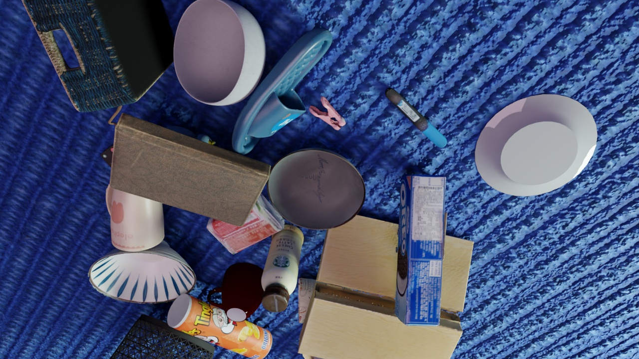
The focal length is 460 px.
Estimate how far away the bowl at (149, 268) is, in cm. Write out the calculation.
Opposite edges: (92, 285), (191, 267)
True span ≈ 18.0 cm
Apparent span = √((191 − 92)² + (285 − 267)²) = 101 px
Depth = focal length × true span / apparent span = 460 × 18.0 / 101 = 82.0 cm
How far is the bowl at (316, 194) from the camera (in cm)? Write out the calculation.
Opposite edges: (267, 189), (365, 189)
True span ≈ 15.3 cm
Apparent span = 365 − 267 = 98 px
Depth = focal length × true span / apparent span = 460 × 15.3 / 98 = 71.8 cm
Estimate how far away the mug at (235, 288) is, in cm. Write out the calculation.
Opposite edges: (262, 269), (227, 315)
True span ≈ 10.7 cm
Apparent span = √((262 − 227)² + (315 − 269)²) = 58 px
Depth = focal length × true span / apparent span = 460 × 10.7 / 58 = 84.9 cm
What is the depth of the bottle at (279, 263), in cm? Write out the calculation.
Opposite edges: (292, 225), (271, 312)
True span ≈ 14.6 cm
Apparent span = √((292 − 271)² + (312 − 225)²) = 89 px
Depth = focal length × true span / apparent span = 460 × 14.6 / 89 = 75.5 cm
